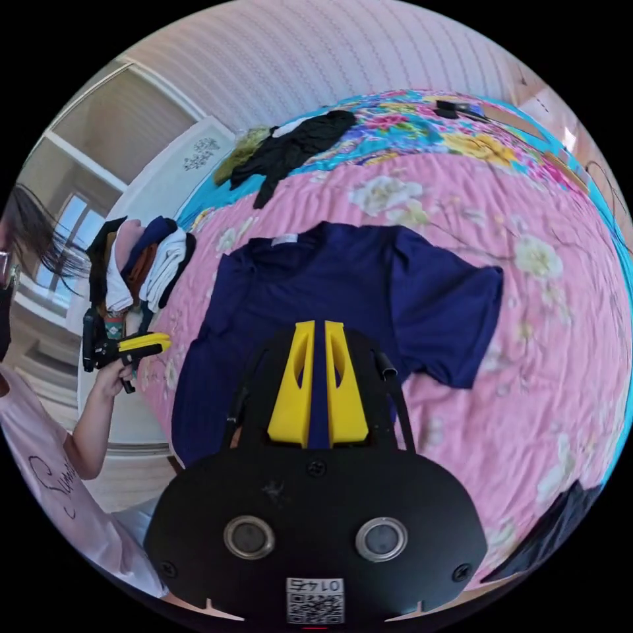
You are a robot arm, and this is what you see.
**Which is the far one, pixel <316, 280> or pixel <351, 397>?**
pixel <316, 280>

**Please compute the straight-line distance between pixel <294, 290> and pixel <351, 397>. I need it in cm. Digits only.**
25.3

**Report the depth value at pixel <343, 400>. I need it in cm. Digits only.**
6.9

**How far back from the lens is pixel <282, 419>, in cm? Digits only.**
6.3

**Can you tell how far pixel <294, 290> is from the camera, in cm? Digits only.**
30.3

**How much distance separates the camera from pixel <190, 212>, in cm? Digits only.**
91.4

